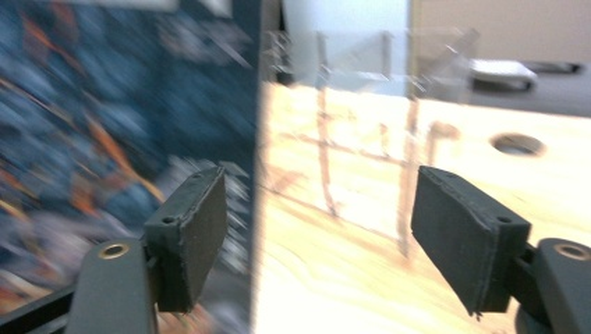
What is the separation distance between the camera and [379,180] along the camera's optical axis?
1.026 ft

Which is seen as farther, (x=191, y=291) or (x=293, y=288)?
(x=293, y=288)

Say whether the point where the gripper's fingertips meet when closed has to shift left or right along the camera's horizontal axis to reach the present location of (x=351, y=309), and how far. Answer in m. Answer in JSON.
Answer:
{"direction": "right", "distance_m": 0.031}

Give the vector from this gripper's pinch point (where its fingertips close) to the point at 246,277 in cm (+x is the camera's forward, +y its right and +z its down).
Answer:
(3.4, -3.3, 4.7)

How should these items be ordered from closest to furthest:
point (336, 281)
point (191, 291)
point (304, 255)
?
point (191, 291) → point (336, 281) → point (304, 255)

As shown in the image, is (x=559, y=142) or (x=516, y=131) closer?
(x=559, y=142)

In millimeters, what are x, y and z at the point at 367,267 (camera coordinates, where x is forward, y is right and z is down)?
(234, 56, 78)

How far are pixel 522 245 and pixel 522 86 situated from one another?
2.022 metres

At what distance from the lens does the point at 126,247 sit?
0.065 meters

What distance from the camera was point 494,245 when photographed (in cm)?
6.6

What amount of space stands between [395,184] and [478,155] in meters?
0.098

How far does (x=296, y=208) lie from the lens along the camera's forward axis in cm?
30.1

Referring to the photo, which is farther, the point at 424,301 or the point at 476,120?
the point at 476,120

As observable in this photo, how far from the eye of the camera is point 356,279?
0.747 ft

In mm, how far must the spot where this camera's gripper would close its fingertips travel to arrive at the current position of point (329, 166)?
236

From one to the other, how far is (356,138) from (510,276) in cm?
32.5

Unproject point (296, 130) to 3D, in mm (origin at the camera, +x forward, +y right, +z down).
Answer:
(428, 2, -52)

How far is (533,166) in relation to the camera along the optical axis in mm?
290

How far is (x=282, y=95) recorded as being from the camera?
0.542 meters

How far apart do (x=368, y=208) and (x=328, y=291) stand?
0.092 m

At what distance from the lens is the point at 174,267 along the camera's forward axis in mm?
67

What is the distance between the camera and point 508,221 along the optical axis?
6.7cm

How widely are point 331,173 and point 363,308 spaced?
156 millimetres

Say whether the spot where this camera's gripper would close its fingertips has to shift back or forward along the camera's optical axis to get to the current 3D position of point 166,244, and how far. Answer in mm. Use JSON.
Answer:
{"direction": "back", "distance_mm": 47}

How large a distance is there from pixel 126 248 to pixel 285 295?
0.601 ft

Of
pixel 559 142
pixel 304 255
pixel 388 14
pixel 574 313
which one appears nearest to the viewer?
pixel 574 313

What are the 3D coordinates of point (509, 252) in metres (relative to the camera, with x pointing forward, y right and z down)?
(0.066, 0.047, 0.019)
